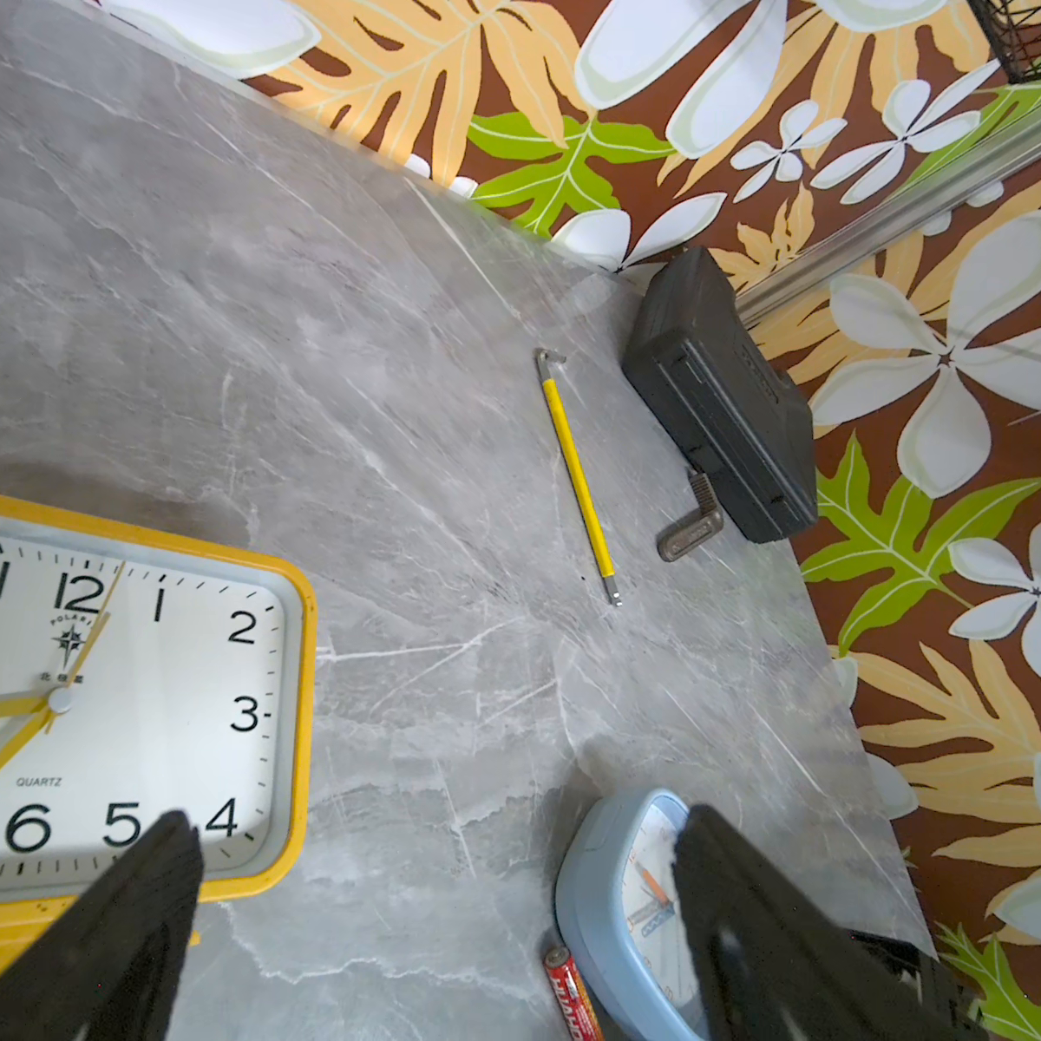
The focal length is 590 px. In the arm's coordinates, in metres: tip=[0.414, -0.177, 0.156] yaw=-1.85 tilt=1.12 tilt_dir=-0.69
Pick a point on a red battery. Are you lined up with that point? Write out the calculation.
Red battery: at (558, 963)
Spot straight below the gripper: (162, 850)
Error right in the picture ≈ 0.183 m
Error up in the picture ≈ -0.042 m
Picture right, in the arm's axes = (cos(yaw), sin(yaw)) = (cos(-1.85), sin(-1.85)) = (-0.276, -0.961)
Picture up, in the arm's axes = (-sin(yaw), cos(yaw)) = (0.961, -0.276)
Move = error right × picture right + error up × picture up = 0.183 × (-0.276, -0.961) + (-0.042) × (0.961, -0.276) = (-0.091, -0.164) m
Goal = tip + move = (0.414, -0.177) + (-0.091, -0.164) = (0.323, -0.341) m
Length of the move = √((-0.091)² + (-0.164)²) = 0.188 m
Lined up (within 0.02 m)? 0.188 ≥ 0.02, so no
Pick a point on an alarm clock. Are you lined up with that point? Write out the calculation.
Alarm clock: at (616, 887)
Spot straight below the gripper: (162, 850)
Error right in the picture ≈ 0.190 m
Error up in the picture ≈ -0.013 m
Picture right, in the arm's axes = (cos(yaw), sin(yaw)) = (cos(-1.85), sin(-1.85)) = (-0.276, -0.961)
Picture up, in the arm's axes = (-sin(yaw), cos(yaw)) = (0.961, -0.276)
Move = error right × picture right + error up × picture up = 0.190 × (-0.276, -0.961) + (-0.013) × (0.961, -0.276) = (-0.065, -0.179) m
Goal = tip + move = (0.414, -0.177) + (-0.065, -0.179) = (0.349, -0.356) m
Length of the move = √((-0.065)² + (-0.179)²) = 0.190 m
Lined up (within 0.02 m)? 0.190 ≥ 0.02, so no
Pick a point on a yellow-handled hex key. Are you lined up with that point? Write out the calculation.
Yellow-handled hex key: at (546, 356)
Spot straight below the gripper: (162, 850)
Error right in the picture ≈ 0.211 m
Error up in the picture ≈ 0.313 m
Picture right, in the arm's axes = (cos(yaw), sin(yaw)) = (cos(-1.85), sin(-1.85)) = (-0.276, -0.961)
Picture up, in the arm's axes = (-sin(yaw), cos(yaw)) = (0.961, -0.276)
Move = error right × picture right + error up × picture up = 0.211 × (-0.276, -0.961) + 0.313 × (0.961, -0.276) = (0.243, -0.289) m
Goal = tip + move = (0.414, -0.177) + (0.243, -0.289) = (0.657, -0.466) m
Length of the move = √(0.243² + (-0.289)²) = 0.378 m
Lined up (within 0.02 m)? 0.378 ≥ 0.02, so no
